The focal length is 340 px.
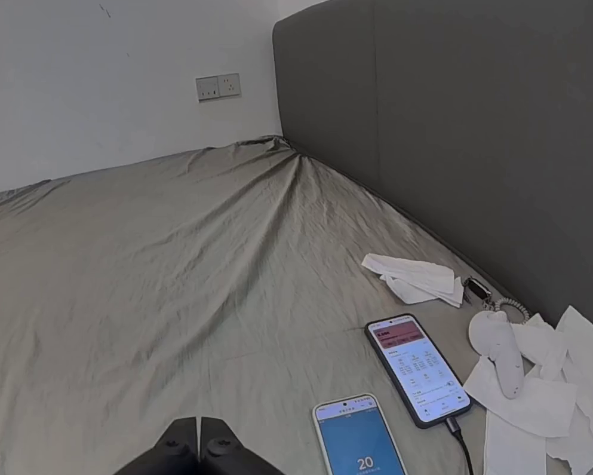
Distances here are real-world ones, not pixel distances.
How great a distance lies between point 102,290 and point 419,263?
21.38 inches

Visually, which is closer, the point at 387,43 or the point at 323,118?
the point at 387,43

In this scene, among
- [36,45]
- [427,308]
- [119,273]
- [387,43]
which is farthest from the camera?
[36,45]

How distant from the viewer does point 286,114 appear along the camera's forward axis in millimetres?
1310

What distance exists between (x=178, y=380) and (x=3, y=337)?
0.33m

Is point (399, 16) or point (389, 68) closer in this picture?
point (399, 16)

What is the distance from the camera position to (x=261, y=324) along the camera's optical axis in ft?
1.48

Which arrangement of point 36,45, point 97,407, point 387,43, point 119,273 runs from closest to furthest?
point 97,407 → point 119,273 → point 387,43 → point 36,45

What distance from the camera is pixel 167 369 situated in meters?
0.37

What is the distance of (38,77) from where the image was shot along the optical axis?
3.199 feet

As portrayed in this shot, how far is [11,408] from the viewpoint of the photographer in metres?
0.28

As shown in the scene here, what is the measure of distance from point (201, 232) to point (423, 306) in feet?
1.49

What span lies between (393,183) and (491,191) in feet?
0.92

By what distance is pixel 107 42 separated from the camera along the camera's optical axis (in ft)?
3.41

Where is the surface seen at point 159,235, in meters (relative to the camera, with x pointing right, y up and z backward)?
(-0.289, 0.008, -0.682)

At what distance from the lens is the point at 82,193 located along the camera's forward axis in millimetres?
971

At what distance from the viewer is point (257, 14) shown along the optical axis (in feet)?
3.95

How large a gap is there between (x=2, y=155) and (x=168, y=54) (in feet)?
2.69

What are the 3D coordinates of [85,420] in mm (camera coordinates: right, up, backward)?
(-226, -206, -287)

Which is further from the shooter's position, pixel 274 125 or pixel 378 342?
pixel 274 125

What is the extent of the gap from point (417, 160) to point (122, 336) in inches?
24.18

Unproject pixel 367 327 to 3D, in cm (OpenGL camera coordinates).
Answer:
(9.9, -11.7, -44.7)

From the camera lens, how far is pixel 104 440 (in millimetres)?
272
